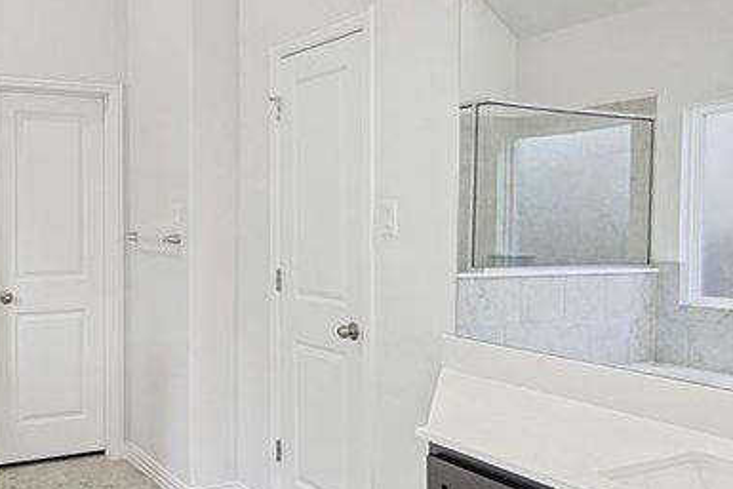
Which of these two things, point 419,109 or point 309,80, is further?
point 309,80

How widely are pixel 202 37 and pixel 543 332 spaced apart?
2.26 meters

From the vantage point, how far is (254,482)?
3919 mm

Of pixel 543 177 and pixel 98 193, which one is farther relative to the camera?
pixel 98 193

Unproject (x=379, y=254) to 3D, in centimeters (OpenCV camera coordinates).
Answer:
(3, 3, 301)

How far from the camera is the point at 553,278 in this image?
2.39 metres

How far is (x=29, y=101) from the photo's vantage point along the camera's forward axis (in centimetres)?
440

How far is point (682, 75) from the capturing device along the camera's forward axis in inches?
81.6

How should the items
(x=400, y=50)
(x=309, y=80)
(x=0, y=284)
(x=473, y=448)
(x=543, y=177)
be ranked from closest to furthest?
(x=473, y=448) < (x=543, y=177) < (x=400, y=50) < (x=309, y=80) < (x=0, y=284)

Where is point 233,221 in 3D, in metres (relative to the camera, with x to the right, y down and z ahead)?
(-0.63, -0.11, 4.03)

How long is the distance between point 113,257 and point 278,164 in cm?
148

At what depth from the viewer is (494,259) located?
2.55m

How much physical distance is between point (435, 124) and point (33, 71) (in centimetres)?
259

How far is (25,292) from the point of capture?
4.41 metres

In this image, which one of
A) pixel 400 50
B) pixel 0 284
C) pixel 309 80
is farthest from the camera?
pixel 0 284

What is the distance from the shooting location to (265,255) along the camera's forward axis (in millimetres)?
3739

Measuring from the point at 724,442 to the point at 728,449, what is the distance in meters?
0.04

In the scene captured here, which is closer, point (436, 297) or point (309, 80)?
point (436, 297)

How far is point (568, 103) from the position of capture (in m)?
2.33

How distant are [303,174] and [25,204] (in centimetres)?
178

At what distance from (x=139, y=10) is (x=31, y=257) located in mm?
1423

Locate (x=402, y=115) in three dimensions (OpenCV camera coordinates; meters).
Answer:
(0.11, -0.42, 2.88)

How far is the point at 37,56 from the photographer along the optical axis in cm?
438
